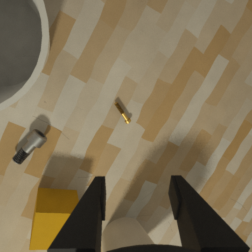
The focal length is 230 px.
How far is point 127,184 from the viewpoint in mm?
256

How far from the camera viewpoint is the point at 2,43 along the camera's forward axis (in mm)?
177

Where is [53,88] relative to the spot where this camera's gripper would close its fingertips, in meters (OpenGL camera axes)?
(-0.071, 0.065, -0.077)

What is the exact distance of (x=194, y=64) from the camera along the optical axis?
23.8cm

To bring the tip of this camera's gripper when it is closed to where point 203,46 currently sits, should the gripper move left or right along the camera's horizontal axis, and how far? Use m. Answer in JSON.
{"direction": "right", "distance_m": 0.072}

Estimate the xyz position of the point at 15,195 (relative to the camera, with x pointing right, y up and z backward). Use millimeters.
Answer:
(-108, -68, -220)

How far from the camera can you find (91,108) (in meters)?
0.218

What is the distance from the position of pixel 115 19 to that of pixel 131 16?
1.4 centimetres

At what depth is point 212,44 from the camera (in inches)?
9.37

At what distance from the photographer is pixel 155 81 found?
23.0 cm

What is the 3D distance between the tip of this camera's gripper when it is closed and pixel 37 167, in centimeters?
13.2

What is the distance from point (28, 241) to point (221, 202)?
241 millimetres

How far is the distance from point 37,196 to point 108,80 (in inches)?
5.01

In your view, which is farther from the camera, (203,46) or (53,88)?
(203,46)

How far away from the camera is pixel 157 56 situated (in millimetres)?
223

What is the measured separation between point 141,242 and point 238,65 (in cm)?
21.3

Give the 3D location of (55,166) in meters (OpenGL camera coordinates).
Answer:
(-0.070, -0.040, -0.224)

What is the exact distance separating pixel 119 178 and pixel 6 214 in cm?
12.0

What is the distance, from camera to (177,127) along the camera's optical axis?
0.254m

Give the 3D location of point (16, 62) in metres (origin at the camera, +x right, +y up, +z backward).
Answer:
(-0.090, 0.052, -0.184)

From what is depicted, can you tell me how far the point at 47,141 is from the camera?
0.704ft

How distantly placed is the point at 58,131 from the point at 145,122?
0.090 metres

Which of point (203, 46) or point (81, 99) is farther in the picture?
point (203, 46)
